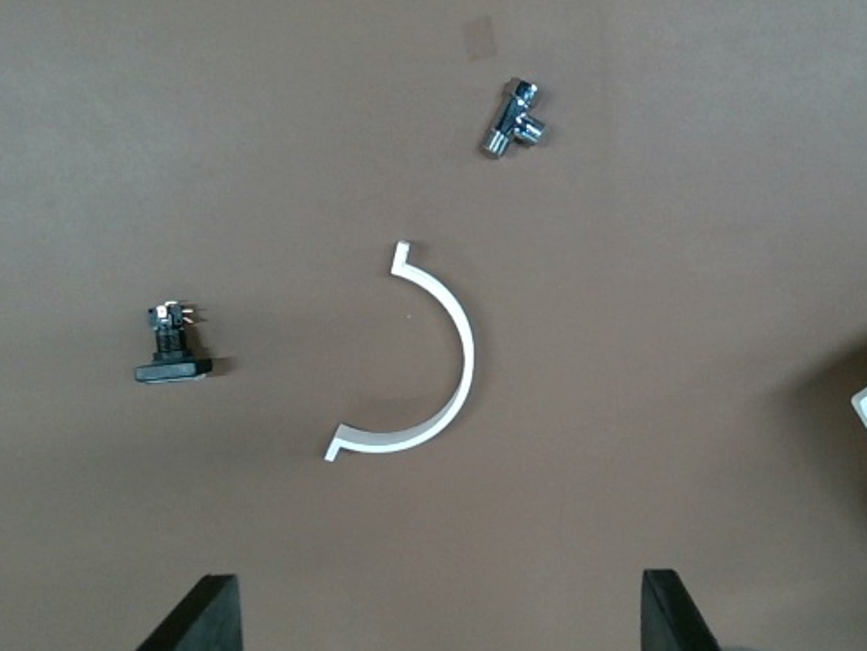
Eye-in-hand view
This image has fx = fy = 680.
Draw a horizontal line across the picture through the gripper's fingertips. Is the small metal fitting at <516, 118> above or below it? Above
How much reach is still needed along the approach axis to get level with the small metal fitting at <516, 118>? About 0.373 m
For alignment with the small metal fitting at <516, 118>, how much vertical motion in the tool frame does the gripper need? Up: 0.192 m
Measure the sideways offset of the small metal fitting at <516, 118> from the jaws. Right: 0.032 m
